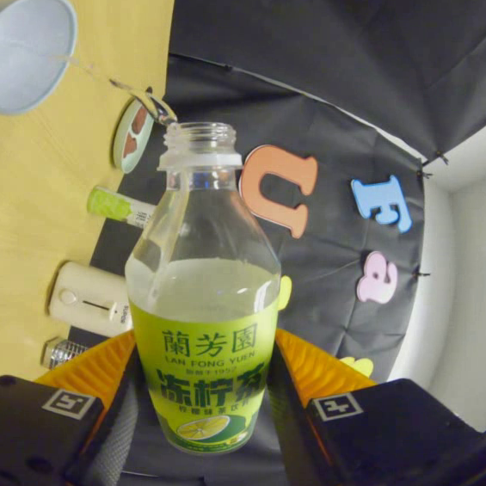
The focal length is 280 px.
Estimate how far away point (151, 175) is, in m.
0.764
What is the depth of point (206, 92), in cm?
86.9
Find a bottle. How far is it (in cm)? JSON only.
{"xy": [200, 262], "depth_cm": 9.1}
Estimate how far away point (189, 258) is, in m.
0.091
